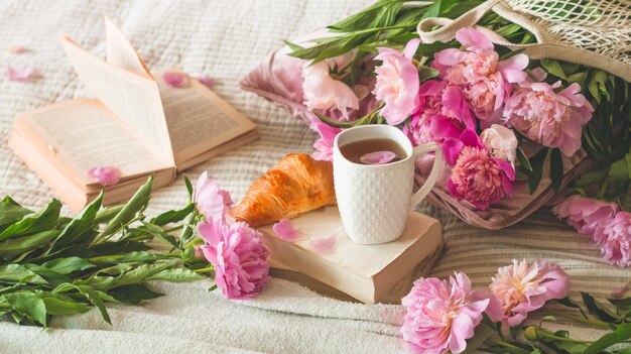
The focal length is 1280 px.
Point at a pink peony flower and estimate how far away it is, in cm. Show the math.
Position in the image: (549, 114)
Opposite edges: (507, 101), (583, 125)
Span in pixels = √((583 - 507)² + (125 - 101)²) = 80 px
Actual span ≈ 7.3 cm
Distance from the camera = focal length · actual span / span in pixels = 1280 · 7.3 / 80 = 116.8 cm
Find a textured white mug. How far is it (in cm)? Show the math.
Position in the image: (378, 186)
Opposite edges: (364, 243), (393, 127)
Span in pixels = √((393 - 364)² + (243 - 127)²) = 120 px
Actual span ≈ 10.8 cm
Distance from the camera = focal length · actual span / span in pixels = 1280 · 10.8 / 120 = 115.2 cm
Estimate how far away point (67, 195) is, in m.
1.351
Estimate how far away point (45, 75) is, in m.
1.575
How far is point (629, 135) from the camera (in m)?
1.269
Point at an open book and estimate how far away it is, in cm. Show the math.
Position in the image: (124, 127)
Opposite edges: (9, 139), (253, 123)
Span in pixels = √((253 - 9)² + (139 - 123)²) = 245 px
Actual span ≈ 27.2 cm
Distance from the camera = focal length · actual span / span in pixels = 1280 · 27.2 / 245 = 142.1 cm
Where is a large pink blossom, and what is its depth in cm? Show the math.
Position in the image: (481, 72)
Opposite edges: (448, 48), (507, 96)
Span in pixels = √((507 - 448)² + (96 - 48)²) = 76 px
Actual span ≈ 7.0 cm
Distance from the camera = focal length · actual span / span in pixels = 1280 · 7.0 / 76 = 117.9 cm
